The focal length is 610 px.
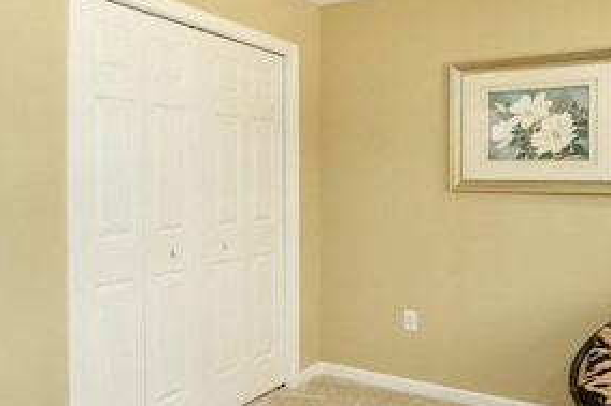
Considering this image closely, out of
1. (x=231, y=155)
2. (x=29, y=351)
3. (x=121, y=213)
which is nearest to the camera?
(x=29, y=351)

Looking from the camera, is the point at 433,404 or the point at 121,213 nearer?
the point at 121,213

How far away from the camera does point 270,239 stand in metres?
3.52

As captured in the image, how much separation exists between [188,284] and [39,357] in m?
0.87

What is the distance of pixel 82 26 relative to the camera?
225cm

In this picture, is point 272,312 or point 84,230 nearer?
point 84,230

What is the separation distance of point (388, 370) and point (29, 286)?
2320mm

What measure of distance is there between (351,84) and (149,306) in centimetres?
192

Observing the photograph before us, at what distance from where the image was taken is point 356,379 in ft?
12.6

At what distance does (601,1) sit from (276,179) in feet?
6.17

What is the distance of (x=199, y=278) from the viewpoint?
117 inches

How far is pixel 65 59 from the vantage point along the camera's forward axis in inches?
85.6

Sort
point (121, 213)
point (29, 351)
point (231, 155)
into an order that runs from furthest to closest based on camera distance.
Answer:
point (231, 155), point (121, 213), point (29, 351)

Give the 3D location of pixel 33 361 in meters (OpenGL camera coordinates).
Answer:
(-0.98, -0.57, -2.11)

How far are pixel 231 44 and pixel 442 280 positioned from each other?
5.79 feet

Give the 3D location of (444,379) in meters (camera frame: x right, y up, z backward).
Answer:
(0.75, -0.98, -3.58)

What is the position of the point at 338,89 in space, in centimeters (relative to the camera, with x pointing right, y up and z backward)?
(19, 72, -385)

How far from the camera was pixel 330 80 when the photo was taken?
153 inches

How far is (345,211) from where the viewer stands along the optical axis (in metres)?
3.86

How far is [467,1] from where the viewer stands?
346 centimetres

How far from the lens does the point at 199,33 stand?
9.48 feet

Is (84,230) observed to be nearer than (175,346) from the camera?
Yes

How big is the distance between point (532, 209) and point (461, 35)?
1023 millimetres
